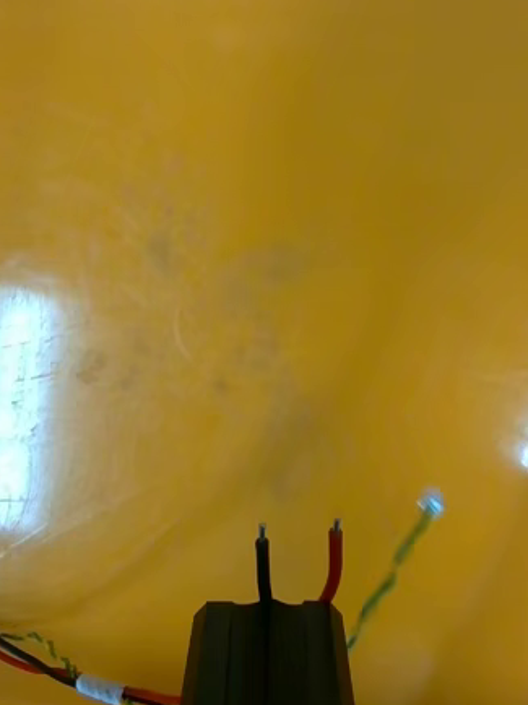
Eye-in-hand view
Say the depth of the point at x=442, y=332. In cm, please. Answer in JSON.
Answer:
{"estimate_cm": 16.6}
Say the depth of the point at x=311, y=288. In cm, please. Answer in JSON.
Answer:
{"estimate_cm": 16.0}
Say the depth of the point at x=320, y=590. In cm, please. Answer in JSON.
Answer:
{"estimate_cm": 20.1}
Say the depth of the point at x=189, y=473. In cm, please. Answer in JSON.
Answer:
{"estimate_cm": 18.2}
